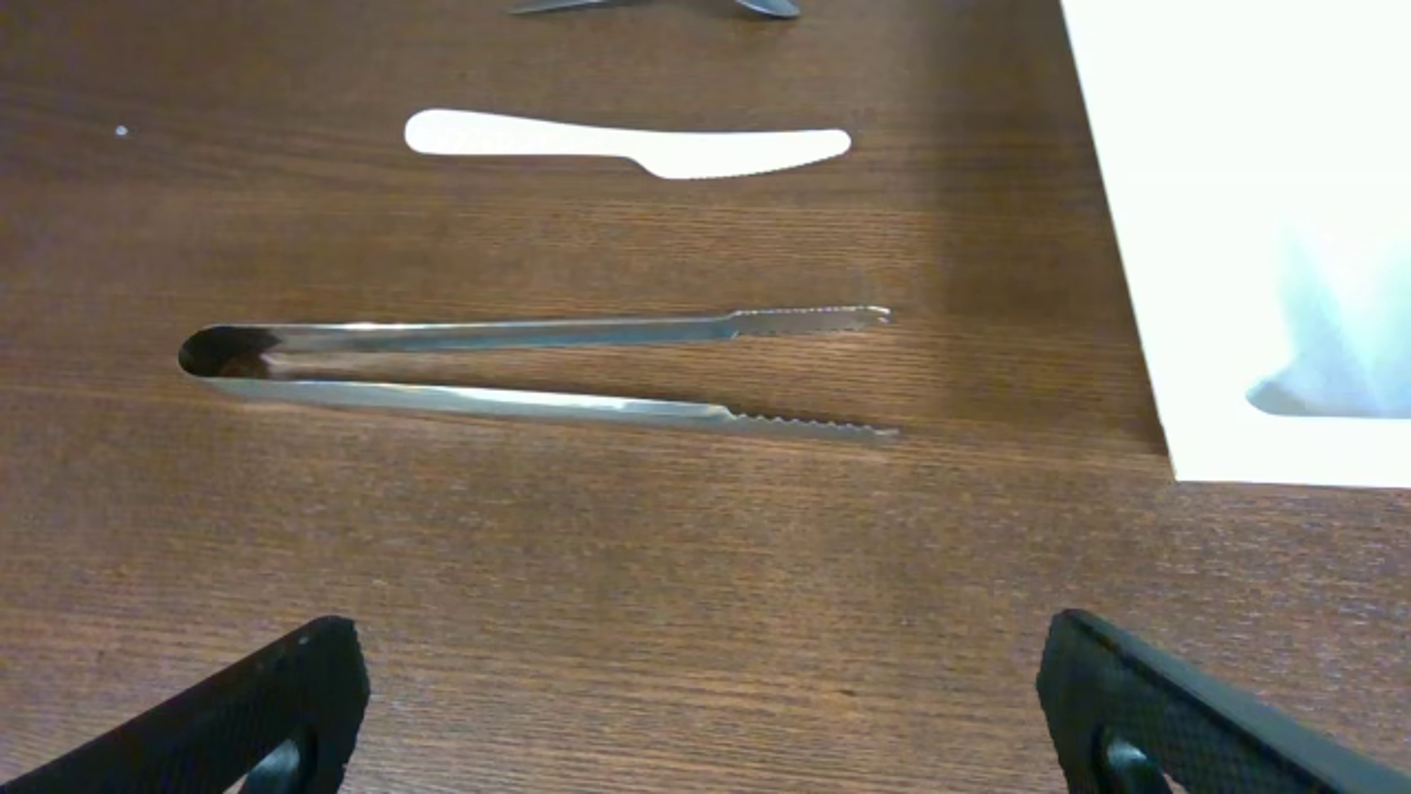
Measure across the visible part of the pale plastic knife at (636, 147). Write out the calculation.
Actual size ≈ 17.2 cm
Opposite edges: (406, 135), (831, 158)
Apparent size = √((831 - 406)² + (158 - 135)²) = 426 px
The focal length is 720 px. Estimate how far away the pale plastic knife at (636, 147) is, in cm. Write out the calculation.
Distance from the camera = focal length · actual size / apparent size = 720 · 17.2 / 426 = 29.1 cm
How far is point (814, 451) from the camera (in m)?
0.211
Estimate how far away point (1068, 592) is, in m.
0.185
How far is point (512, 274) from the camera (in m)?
0.252
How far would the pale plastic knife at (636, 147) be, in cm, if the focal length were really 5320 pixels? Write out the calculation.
Distance from the camera = focal length · actual size / apparent size = 5320 · 17.2 / 426 = 214.8 cm
